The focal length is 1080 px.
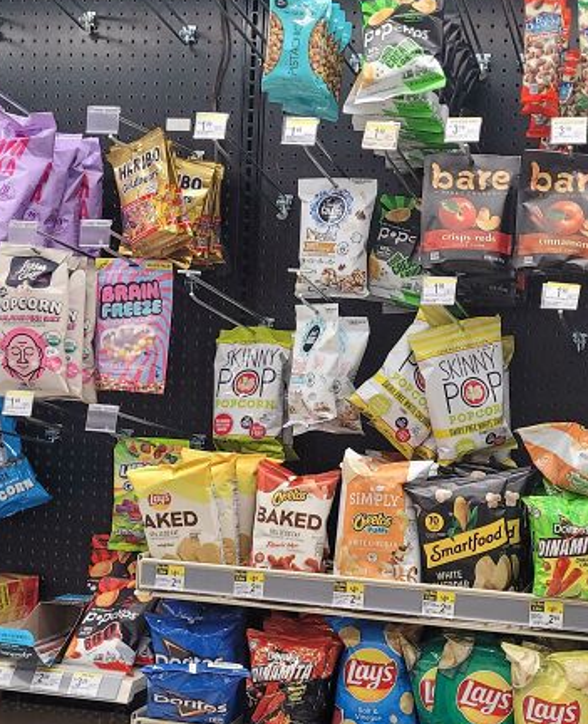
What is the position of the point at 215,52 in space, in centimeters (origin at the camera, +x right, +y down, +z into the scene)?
(-22, -89, 322)

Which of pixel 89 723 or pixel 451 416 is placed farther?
pixel 89 723

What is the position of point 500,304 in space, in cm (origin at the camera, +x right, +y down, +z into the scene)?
(54, -15, 280)

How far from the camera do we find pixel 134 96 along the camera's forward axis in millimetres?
3316

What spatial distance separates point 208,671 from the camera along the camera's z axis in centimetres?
269

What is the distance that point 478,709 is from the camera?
8.18ft

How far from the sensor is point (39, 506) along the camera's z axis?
3402 mm

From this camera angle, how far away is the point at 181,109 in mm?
3259

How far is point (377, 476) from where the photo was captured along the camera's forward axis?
257 cm

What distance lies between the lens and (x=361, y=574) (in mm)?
2583

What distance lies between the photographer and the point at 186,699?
270cm

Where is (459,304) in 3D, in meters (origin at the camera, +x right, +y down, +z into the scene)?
(0.44, -0.15, 2.85)

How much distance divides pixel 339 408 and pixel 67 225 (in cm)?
94

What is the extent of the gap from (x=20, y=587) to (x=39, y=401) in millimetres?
586

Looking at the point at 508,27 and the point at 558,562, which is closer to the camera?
the point at 558,562

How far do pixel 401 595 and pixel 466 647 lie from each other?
0.21 metres

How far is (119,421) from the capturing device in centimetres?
317

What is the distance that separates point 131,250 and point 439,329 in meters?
0.87

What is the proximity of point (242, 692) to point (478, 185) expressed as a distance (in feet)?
4.57

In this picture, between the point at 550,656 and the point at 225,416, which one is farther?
the point at 225,416

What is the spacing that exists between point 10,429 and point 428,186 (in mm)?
1466
